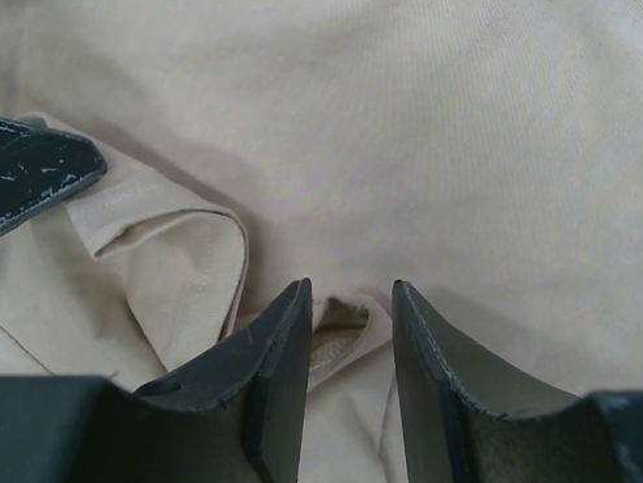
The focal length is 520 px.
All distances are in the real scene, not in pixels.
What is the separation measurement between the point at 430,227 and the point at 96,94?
145 mm

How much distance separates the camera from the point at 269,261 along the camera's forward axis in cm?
19.2

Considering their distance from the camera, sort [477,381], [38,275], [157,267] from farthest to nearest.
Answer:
[38,275] → [157,267] → [477,381]

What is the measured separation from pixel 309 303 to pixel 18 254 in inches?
6.54

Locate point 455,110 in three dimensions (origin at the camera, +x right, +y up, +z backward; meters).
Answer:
(0.043, 0.042, -0.162)

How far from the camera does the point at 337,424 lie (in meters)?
0.189

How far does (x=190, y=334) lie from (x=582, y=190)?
0.133 metres

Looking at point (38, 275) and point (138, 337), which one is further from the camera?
point (38, 275)

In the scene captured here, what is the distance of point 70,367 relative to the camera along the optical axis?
23.3cm

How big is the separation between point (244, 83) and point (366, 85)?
46 millimetres

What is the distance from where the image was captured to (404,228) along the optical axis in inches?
6.77

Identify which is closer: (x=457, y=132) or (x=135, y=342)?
(x=457, y=132)

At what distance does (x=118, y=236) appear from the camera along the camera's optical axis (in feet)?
0.486

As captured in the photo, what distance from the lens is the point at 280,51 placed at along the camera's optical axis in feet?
0.594

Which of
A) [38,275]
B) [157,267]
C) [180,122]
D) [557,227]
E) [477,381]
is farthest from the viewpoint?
[38,275]

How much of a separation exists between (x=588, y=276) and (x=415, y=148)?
6.7 centimetres

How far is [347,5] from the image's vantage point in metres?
0.171

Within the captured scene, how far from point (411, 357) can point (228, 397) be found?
0.135ft

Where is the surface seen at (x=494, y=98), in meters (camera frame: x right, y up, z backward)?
(0.054, 0.045, -0.157)

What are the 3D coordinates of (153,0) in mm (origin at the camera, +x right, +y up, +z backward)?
(-64, 92, -198)

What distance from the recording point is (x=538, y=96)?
15.3 cm

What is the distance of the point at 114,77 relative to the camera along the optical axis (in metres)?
0.208
